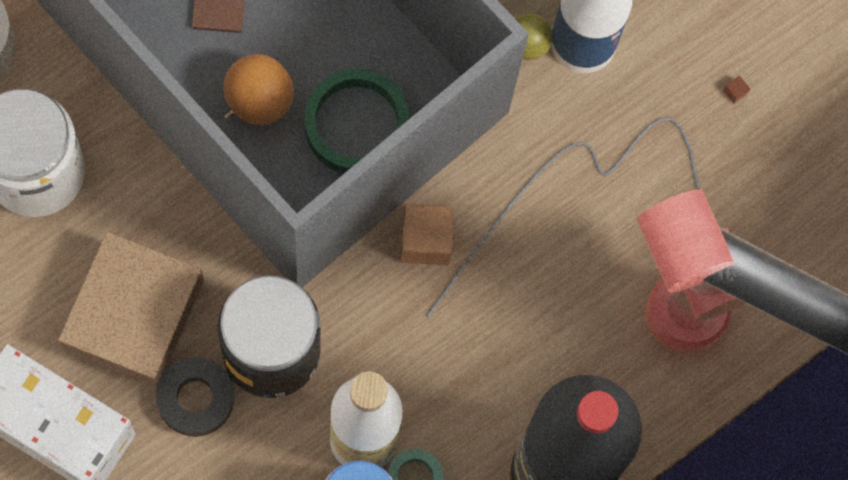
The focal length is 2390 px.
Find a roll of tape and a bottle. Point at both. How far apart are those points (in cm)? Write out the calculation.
Roll of tape: at (192, 374), depth ≈ 213.1 cm
Bottle: at (579, 433), depth ≈ 186.5 cm
Offset across the image ≈ 32.9 cm
Depth offset = 213.1 - 186.5 = 26.6 cm
Total distance = √(offset across the image² + depth offset²) = √(32.9² + 26.6²) = 42.3 cm
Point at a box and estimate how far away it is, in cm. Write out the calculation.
Location: (131, 309)
Edges: (106, 367), (156, 251)
Size in pixels = √((156 - 106)² + (367 - 251)²) = 126 px
Actual size ≈ 11.2 cm
Depth = focal length × actual size / size in pixels = 2390 × 11.2 / 126 = 212.4 cm
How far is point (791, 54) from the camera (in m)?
2.252
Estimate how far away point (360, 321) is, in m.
2.169
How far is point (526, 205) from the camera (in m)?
2.203
